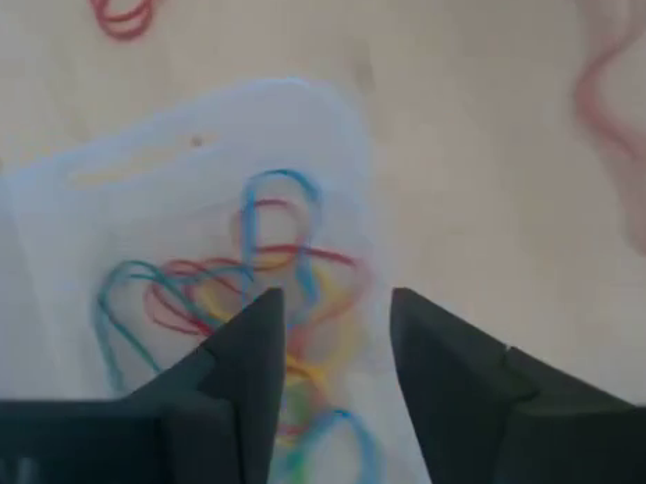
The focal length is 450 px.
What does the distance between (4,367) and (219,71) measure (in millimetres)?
172

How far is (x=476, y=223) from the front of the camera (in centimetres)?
21.8

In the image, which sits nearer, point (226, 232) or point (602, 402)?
point (602, 402)

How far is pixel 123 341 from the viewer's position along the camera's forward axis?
199mm

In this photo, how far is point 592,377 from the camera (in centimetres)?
21.6

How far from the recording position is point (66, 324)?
200 mm

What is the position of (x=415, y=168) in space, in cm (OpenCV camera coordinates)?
(4.3, -3.5, 21.8)

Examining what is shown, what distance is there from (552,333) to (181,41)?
0.224m

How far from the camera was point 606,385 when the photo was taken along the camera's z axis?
0.216 meters

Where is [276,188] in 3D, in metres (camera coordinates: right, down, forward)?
(-0.022, -0.025, 0.212)

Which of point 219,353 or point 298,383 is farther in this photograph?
point 298,383

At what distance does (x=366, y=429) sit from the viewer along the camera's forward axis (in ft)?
0.671

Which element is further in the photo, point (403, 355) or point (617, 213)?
point (617, 213)

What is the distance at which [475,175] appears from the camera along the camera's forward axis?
0.220m

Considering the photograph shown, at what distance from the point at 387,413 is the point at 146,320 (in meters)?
0.116

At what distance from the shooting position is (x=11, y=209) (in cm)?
20.3

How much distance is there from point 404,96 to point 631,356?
159 millimetres
